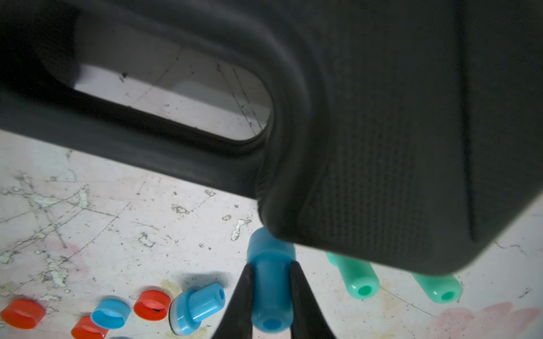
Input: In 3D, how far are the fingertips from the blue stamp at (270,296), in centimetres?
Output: 1.8 centimetres
